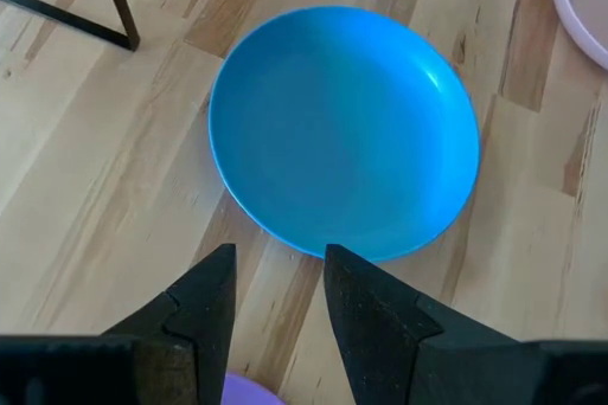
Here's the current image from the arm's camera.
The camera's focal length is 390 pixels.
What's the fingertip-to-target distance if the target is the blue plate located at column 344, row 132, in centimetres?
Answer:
about 21.4 centimetres
